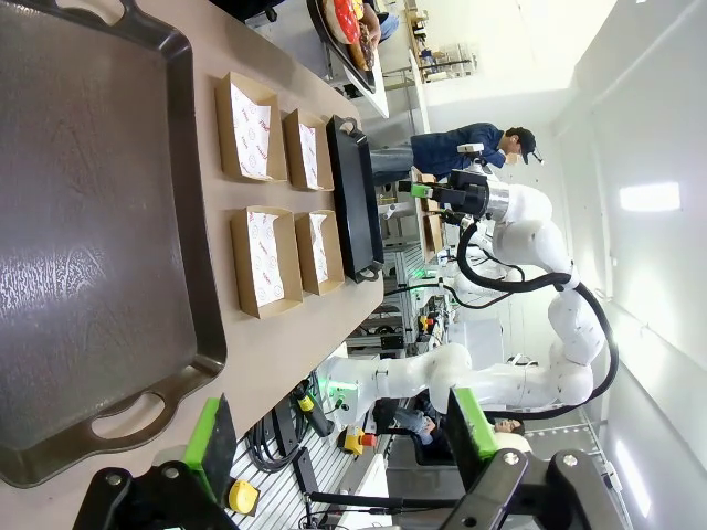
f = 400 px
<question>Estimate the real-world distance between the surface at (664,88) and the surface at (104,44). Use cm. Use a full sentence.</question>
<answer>distance from the surface at (664,88) to the surface at (104,44) is roughly 293.9 centimetres</answer>
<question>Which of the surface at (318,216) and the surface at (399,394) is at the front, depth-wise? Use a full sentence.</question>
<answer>Looking at the surface at (318,216) and the surface at (399,394), the camera sits closer to the surface at (318,216).</answer>
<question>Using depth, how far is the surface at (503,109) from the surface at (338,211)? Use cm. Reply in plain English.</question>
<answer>Straight-line distance, the surface at (503,109) to the surface at (338,211): 392.8 centimetres.</answer>
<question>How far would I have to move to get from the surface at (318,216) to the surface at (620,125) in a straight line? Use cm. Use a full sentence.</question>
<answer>The surface at (318,216) and the surface at (620,125) sit about 318.1 centimetres from each other.</answer>
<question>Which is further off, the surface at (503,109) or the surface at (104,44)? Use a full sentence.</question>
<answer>Comparing how far the surface at (503,109) and the surface at (104,44) are from the camera, the farther is the surface at (503,109).</answer>
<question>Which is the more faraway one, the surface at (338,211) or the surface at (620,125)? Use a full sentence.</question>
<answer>As for the surface at (338,211) and the surface at (620,125), the farther away is the surface at (620,125).</answer>
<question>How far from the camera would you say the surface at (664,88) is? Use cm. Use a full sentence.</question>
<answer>As far as I can tell, the surface at (664,88) is 185.0 centimetres from the camera.</answer>
